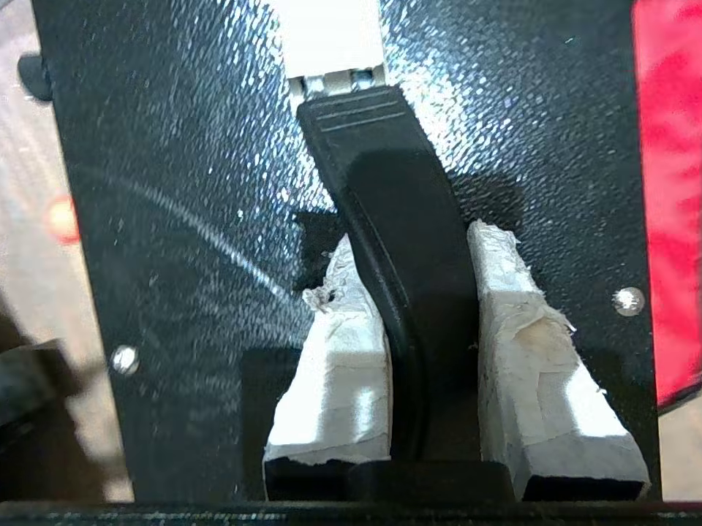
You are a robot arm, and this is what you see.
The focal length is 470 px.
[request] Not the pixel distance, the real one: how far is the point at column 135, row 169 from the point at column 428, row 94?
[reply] 9 cm
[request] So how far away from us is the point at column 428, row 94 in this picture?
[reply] 14 cm
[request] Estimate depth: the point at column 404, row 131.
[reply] 12 cm
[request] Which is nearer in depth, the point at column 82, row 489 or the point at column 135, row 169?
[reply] The point at column 135, row 169
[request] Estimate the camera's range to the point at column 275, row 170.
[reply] 14 cm
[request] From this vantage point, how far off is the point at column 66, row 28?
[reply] 14 cm
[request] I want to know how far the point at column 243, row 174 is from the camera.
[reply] 14 cm
